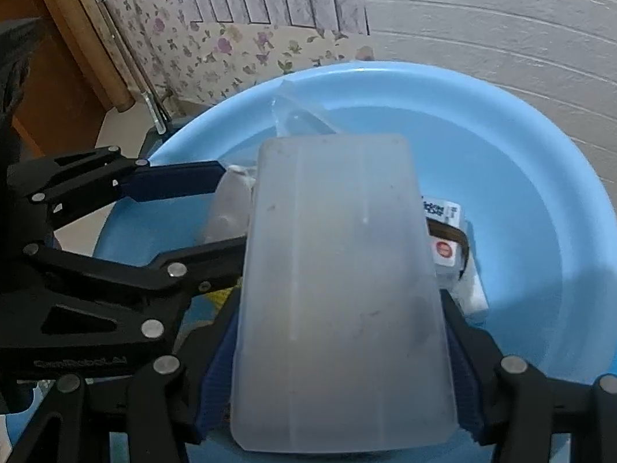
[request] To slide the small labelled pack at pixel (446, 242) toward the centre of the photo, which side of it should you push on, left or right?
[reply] right
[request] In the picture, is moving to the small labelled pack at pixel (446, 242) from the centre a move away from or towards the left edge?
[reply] away from
